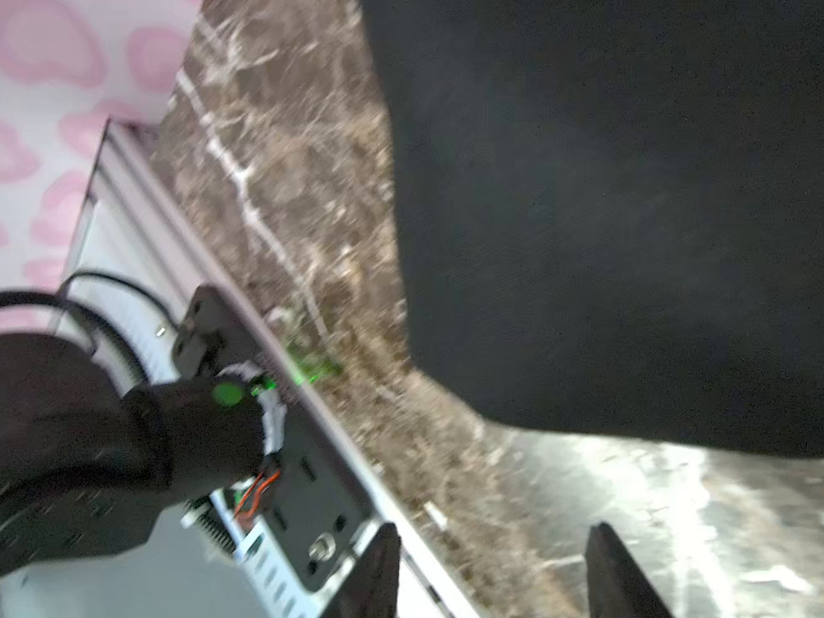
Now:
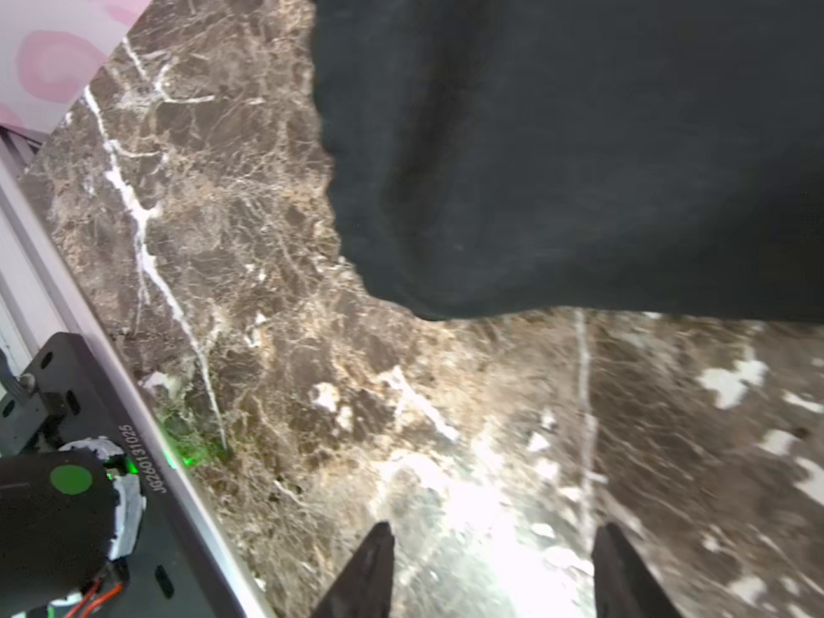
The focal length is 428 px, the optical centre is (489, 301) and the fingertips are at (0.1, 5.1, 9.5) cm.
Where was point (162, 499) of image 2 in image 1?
[295, 407]
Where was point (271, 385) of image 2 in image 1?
[363, 307]
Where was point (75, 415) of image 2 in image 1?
[224, 348]
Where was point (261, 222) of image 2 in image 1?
[332, 163]
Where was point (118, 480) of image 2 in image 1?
[261, 394]
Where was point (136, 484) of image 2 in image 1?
[275, 396]
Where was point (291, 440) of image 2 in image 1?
[385, 351]
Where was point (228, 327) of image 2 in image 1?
[322, 262]
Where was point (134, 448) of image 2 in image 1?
[269, 370]
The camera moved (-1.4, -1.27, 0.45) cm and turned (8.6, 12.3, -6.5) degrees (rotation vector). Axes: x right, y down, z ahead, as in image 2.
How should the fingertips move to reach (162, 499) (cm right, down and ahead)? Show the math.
Same point in image 1: (295, 407)
Lens distortion: small, but non-square pixels can throw off triangulation
Depth ≈ 21.2 cm
Right of the camera ≈ -16.3 cm
Down from the camera ≈ 9.2 cm
From the fingertips = (right, down, depth) − fingertips = (-16.3, 9.2, 21.2) − (0.1, 5.1, 9.5) = (-16.4, 4.1, 11.7) cm
If I closed now, would that point be between the fingertips? no
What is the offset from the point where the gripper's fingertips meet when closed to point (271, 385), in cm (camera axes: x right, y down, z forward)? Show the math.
Same point in image 1: (363, 307)
Lens distortion: small, but non-square pixels can throw off triangulation
Depth ≈ 21.4 cm
Right of the camera ≈ -11.0 cm
Down from the camera ≈ 3.9 cm
From the fingertips = (right, down, depth) − fingertips = (-11.0, 3.9, 21.4) − (0.1, 5.1, 9.5) = (-11.1, -1.2, 11.9) cm
If I closed now, would that point be between the fingertips? no
